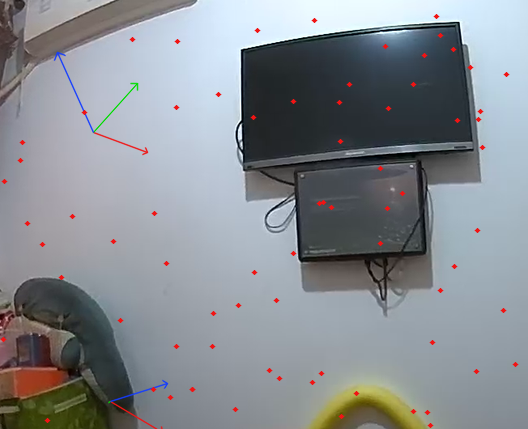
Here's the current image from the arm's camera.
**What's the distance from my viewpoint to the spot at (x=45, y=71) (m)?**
2.13 m

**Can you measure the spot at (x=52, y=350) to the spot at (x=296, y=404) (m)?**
0.91 m

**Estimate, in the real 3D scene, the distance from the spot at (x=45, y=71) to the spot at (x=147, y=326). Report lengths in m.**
1.29 m

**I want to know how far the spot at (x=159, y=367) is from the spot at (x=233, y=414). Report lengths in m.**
0.33 m

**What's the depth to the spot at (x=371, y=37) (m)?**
1.54 m

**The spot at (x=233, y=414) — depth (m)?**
1.65 m

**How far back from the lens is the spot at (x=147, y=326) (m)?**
1.79 m

